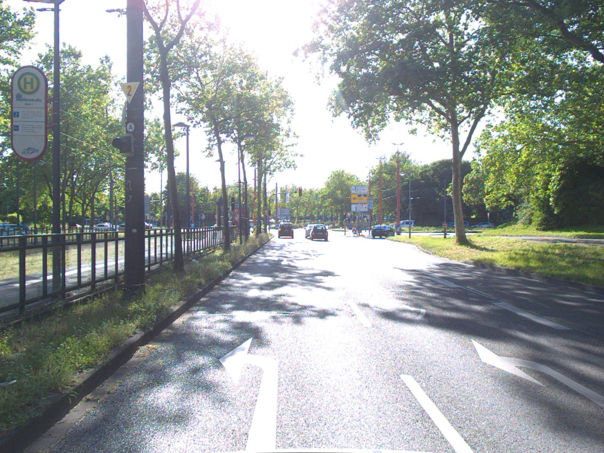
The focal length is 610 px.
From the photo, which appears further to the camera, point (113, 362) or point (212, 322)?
point (212, 322)

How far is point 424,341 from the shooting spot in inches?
324

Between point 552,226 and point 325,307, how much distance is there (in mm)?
37043

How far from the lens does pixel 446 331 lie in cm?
897

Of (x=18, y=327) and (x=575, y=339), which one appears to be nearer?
(x=18, y=327)

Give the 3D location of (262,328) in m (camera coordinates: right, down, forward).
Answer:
(-0.58, 1.44, 9.07)

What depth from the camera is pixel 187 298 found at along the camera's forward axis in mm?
11251

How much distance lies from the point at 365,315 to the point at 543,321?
296 cm

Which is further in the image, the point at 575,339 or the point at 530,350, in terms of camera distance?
the point at 575,339

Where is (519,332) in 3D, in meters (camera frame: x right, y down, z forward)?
(3.21, 1.49, 9.01)

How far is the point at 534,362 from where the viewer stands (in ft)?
23.0

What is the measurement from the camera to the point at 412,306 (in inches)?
448

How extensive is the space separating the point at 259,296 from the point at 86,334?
20.5 ft

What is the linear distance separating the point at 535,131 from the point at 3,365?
41.4m

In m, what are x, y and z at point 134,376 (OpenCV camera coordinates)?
(-1.69, 1.45, 6.16)

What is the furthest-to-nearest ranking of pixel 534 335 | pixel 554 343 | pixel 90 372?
pixel 534 335 → pixel 554 343 → pixel 90 372

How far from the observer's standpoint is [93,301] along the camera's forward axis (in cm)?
904

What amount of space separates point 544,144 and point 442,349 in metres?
38.5

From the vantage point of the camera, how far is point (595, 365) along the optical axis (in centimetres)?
689

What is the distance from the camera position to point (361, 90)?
96.2 ft

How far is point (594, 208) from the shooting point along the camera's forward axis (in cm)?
4043

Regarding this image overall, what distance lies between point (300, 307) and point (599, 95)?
28.4 metres

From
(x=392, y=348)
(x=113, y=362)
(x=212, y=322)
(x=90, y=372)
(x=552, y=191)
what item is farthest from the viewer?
(x=552, y=191)
